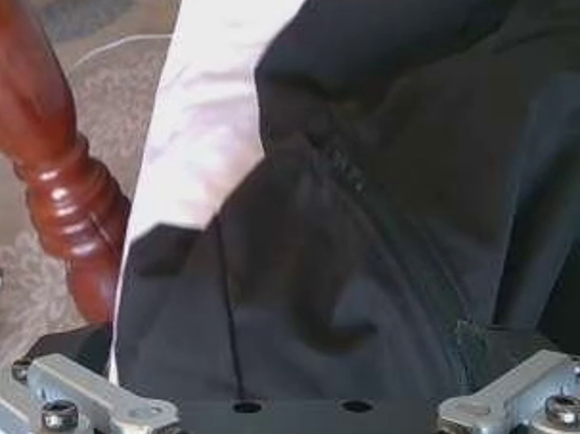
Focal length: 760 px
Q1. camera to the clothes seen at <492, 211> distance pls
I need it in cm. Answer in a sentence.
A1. The camera is 31.5 cm from the clothes seen at <492, 211>.

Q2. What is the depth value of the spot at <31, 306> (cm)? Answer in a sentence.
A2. It's roughly 137.5 cm from the lens.

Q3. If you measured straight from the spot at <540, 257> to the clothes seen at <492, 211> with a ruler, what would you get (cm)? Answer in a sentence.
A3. It's about 2.8 cm.

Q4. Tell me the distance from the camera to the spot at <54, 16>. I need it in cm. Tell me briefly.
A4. About 226.0 cm.

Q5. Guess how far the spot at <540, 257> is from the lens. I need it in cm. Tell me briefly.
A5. Roughly 32.0 cm from the viewpoint.

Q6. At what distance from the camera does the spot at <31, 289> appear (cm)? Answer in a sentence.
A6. Its depth is about 141.0 cm.

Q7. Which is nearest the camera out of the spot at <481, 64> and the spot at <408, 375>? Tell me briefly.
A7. Should be the spot at <408, 375>.

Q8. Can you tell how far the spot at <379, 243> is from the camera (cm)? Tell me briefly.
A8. Depth: 31.8 cm.

